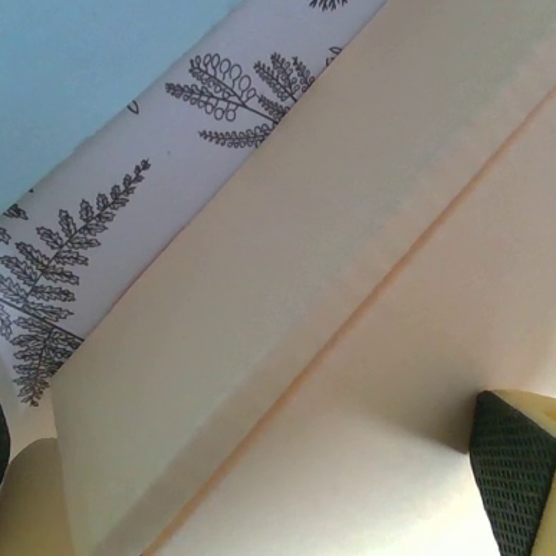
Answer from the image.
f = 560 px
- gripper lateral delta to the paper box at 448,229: 28mm right.
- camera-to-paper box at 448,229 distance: 74mm.
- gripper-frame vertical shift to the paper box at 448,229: 38mm up.
